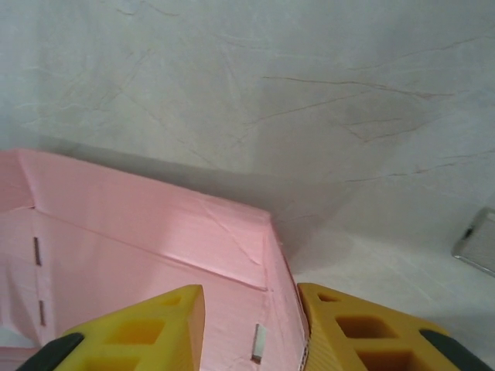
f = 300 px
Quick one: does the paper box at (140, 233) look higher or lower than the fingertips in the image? Higher
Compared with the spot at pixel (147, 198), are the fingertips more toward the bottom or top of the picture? Bottom
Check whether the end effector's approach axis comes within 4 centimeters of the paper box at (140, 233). No
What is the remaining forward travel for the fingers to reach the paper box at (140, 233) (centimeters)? 6 centimeters
